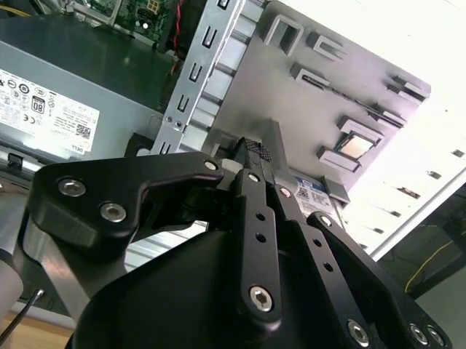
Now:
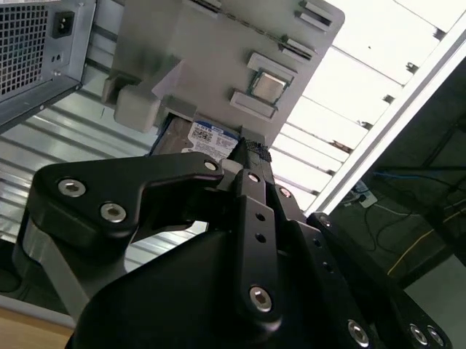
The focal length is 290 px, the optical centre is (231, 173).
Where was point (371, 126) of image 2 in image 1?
[440, 176]
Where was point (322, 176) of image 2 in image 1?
[386, 216]
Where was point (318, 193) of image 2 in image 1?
[381, 231]
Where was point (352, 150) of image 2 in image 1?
[419, 196]
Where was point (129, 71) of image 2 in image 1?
[228, 130]
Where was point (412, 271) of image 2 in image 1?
[427, 279]
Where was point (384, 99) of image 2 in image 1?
[454, 153]
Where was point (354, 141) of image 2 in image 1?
[422, 188]
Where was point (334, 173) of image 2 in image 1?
[399, 214]
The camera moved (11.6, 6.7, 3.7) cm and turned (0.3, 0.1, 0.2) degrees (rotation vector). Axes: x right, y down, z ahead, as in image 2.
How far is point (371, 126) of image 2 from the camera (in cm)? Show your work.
Match in image 1: (440, 176)
Lens distortion: small
Without the rotation = (440, 176) rotated by (-0.3, -0.1, -0.2) degrees = (439, 177)
Parallax in x = 439 − 371 = 68 px
Pixels from centre = 439 − 231 = 208 px
Depth = (focal length × move right − pixels from centre × move ahead) ÷ parallax = (290 × 11.6 − 208 × 3.7) ÷ 68 = (3364 − 769.6) ÷ 68 = 2594.4 ÷ 68 = 38.2 cm
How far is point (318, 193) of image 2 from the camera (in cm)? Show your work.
Match in image 1: (381, 231)
Lens distortion: small
Without the rotation = (381, 231) rotated by (-0.3, -0.1, -0.2) degrees = (381, 232)
Parallax in x = 381 − 318 = 63 px
Pixels from centre = 381 − 231 = 150 px
Depth = (focal length × move right − pixels from centre × move ahead) ÷ parallax = (290 × 11.6 − 150 × 3.7) ÷ 63 = (3364 − 555) ÷ 63 = 2809 ÷ 63 = 44.6 cm
